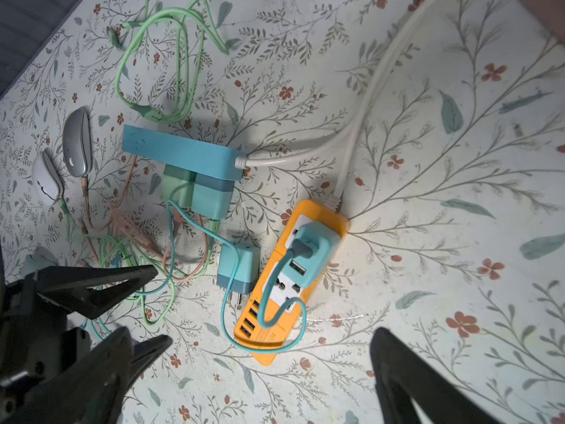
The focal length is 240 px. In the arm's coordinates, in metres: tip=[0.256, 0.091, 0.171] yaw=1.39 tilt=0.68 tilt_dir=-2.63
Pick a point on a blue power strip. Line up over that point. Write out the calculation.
Blue power strip: pixel (181, 151)
Spot straight below the gripper: (311, 285)
Offset right in the image ≈ -0.144 m
Offset up in the image ≈ 0.111 m
Image right, in the arm's axes = (cos(yaw), sin(yaw)) = (cos(1.39), sin(1.39)) = (0.180, 0.984)
Image up, in the arm's axes = (-sin(yaw), cos(yaw)) = (-0.984, 0.180)
Move = offset right * image right + offset up * image up = -0.144 * (0.180, 0.984) + 0.111 * (-0.984, 0.180) = (-0.135, -0.122) m
New position = tip + move = (0.256, 0.091) + (-0.135, -0.122) = (0.121, -0.031) m
Distance to move = sqrt((-0.135)^2 + (-0.122)^2) = 0.182 m
Already lined up (within 0.02 m)? 0.182 >= 0.02, so no
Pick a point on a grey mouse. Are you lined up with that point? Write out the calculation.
Grey mouse: pixel (77, 143)
Spot straight below the gripper: (311, 285)
Offset right in the image ≈ -0.400 m
Offset up in the image ≈ 0.157 m
Image right, in the arm's axes = (cos(yaw), sin(yaw)) = (cos(1.39), sin(1.39)) = (0.180, 0.984)
Image up, in the arm's axes = (-sin(yaw), cos(yaw)) = (-0.984, 0.180)
Move = offset right * image right + offset up * image up = -0.400 * (0.180, 0.984) + 0.157 * (-0.984, 0.180) = (-0.226, -0.365) m
New position = tip + move = (0.256, 0.091) + (-0.226, -0.365) = (0.030, -0.274) m
Distance to move = sqrt((-0.226)^2 + (-0.365)^2) = 0.429 m
Lined up (within 0.02 m)? 0.429 >= 0.02, so no
